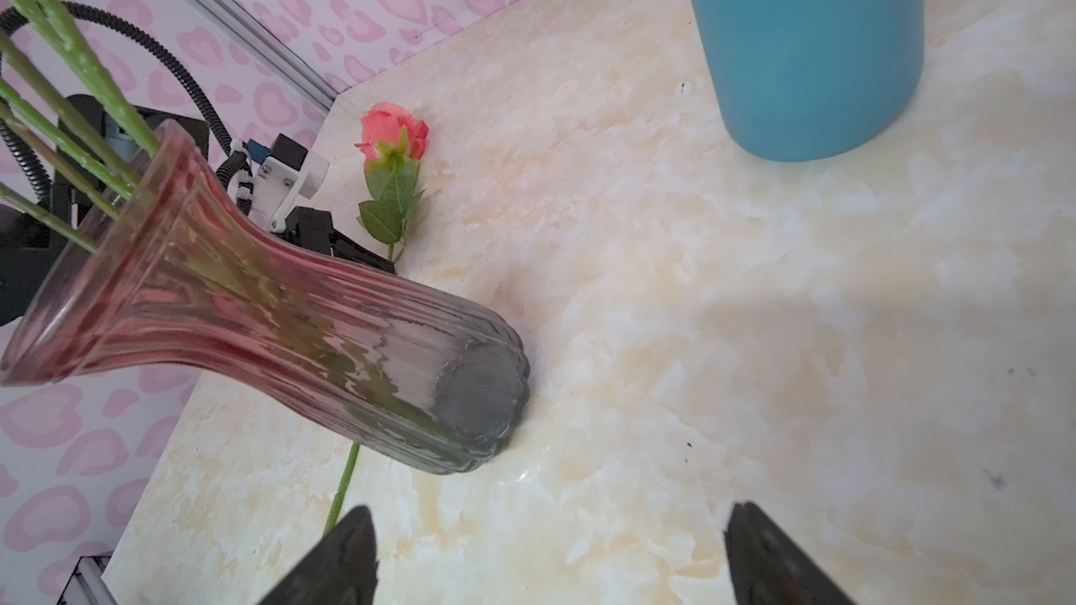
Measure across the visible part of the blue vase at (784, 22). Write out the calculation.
Actual size ≈ 9.9 cm
Edge pixels: (697, 22), (922, 22)
Apparent size = 922 − 697 = 225 px
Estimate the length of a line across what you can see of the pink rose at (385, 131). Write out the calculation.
Actual size ≈ 7.2 cm
Edge pixels: (362, 132), (428, 130)
Apparent size = √((428 − 362)² + (132 − 130)²) = 66 px
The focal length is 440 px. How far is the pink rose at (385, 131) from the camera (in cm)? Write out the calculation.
Distance from the camera = focal length × actual size / apparent size = 440 × 7.2 / 66 = 48.0 cm
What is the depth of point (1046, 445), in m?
0.16
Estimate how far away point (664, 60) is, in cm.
35.3
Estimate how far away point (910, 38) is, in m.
0.20
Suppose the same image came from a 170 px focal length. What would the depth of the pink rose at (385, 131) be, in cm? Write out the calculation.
Distance from the camera = focal length × actual size / apparent size = 170 × 7.2 / 66 = 18.5 cm
